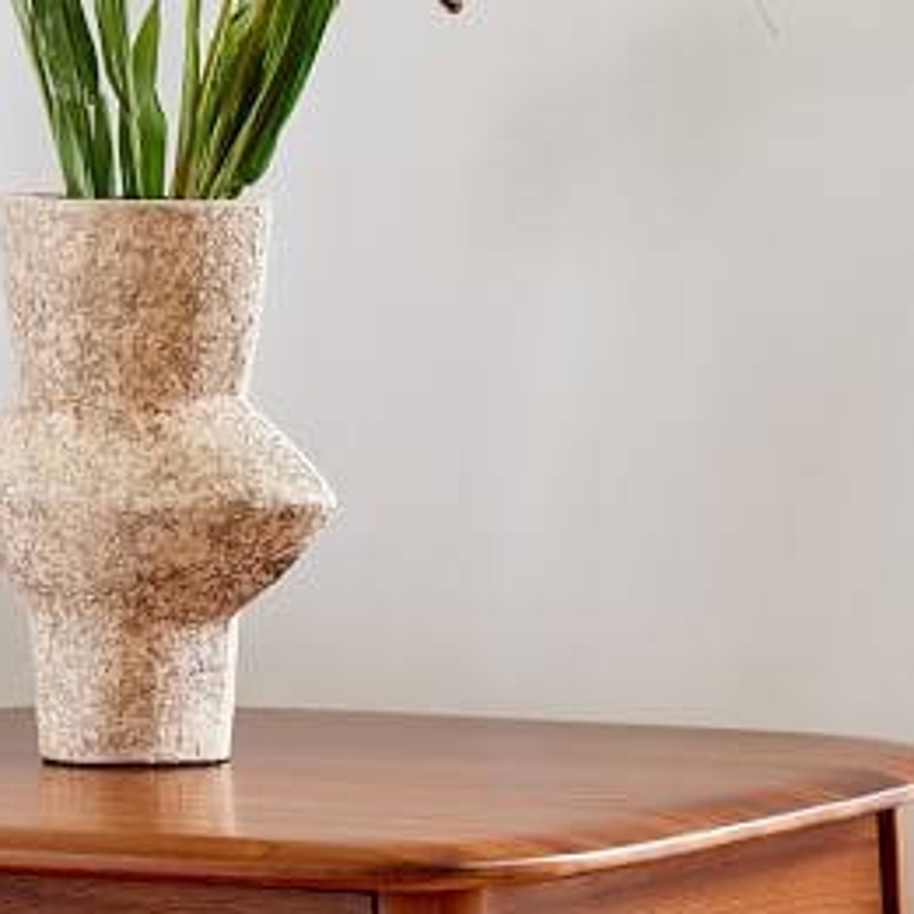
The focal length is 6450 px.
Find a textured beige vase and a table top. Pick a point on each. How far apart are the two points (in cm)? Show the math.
Textured beige vase: at (134, 467), depth ≈ 262.4 cm
Table top: at (250, 803), depth ≈ 252.2 cm
Gap across the image ≈ 15.1 cm
Depth gap = 262.4 - 252.2 = 10.2 cm
Distance = sqrt(gap across the image^2 + depth gap^2) = sqrt(15.1^2 + 10.2^2) = 18.2 cm
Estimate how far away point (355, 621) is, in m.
3.02
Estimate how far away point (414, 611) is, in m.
3.01
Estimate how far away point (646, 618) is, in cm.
295.6
